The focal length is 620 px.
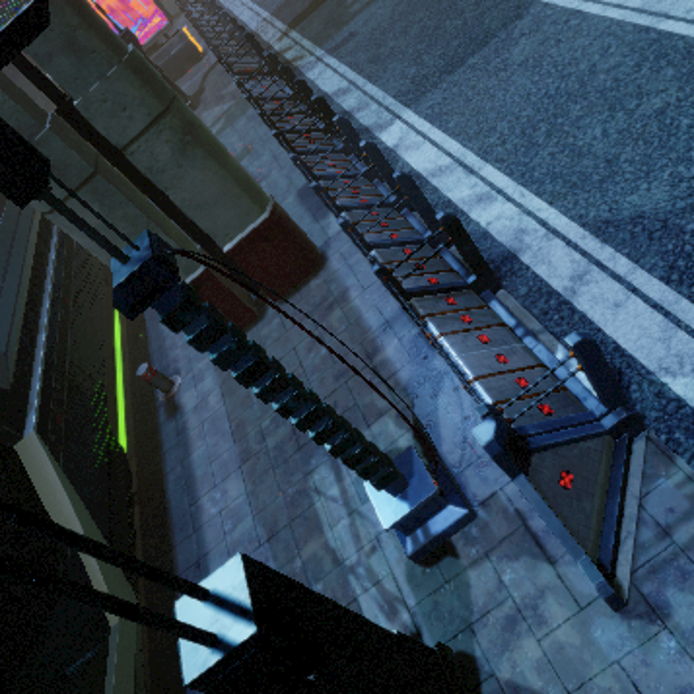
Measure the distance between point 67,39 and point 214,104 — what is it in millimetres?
11068

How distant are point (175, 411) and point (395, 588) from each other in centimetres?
499

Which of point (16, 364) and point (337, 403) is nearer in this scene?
point (337, 403)

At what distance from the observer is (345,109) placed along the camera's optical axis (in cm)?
1224

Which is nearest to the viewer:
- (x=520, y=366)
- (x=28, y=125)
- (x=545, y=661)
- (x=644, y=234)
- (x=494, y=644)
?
(x=545, y=661)

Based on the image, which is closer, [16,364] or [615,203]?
[615,203]

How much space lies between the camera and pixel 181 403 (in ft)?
30.9

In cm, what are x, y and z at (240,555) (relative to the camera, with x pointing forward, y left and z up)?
(330, 55, -109)

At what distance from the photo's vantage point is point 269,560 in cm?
660

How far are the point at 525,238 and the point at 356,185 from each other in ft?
10.1

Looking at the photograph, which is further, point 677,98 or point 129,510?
point 129,510

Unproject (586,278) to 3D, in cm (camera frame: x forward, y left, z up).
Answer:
(628, -249, 71)

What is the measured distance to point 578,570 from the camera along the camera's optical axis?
4666mm

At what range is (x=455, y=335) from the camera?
5.97 m

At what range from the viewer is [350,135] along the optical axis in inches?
359

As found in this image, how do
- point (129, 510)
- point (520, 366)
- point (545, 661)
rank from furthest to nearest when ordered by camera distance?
point (129, 510) → point (520, 366) → point (545, 661)

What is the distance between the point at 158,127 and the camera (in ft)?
24.8

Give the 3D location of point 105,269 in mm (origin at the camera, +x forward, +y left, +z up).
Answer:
(13715, 5077, 1654)

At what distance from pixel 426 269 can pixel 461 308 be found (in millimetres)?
897

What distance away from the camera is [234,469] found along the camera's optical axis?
25.6ft

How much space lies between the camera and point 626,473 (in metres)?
4.79

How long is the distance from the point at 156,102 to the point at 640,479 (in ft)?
21.4

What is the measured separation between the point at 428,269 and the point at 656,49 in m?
4.29
